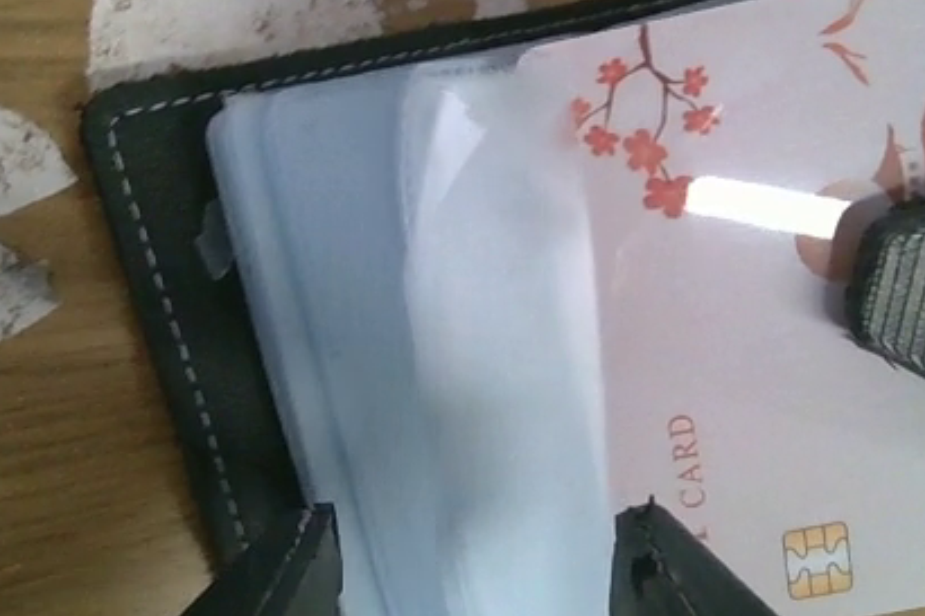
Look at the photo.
[request] Is the pale credit card located at (729, 129) lost if only the left half of the frame is kept?
[reply] Yes
[request] Suppose the robot wants the pale credit card located at (729, 129) to leave its view as fast as possible. Should it rotate the camera left or right?
[reply] Left
